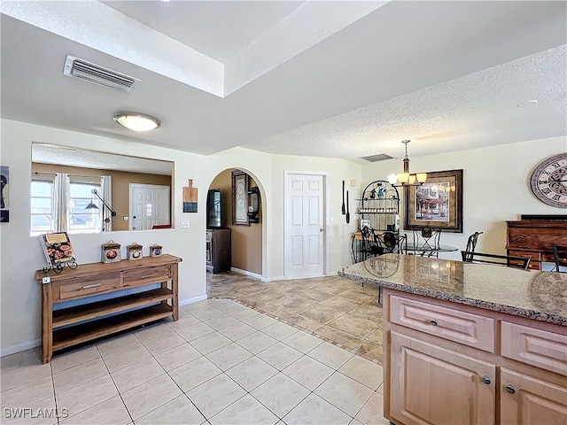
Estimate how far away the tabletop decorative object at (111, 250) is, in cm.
287.1
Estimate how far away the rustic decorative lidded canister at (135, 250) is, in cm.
304.5
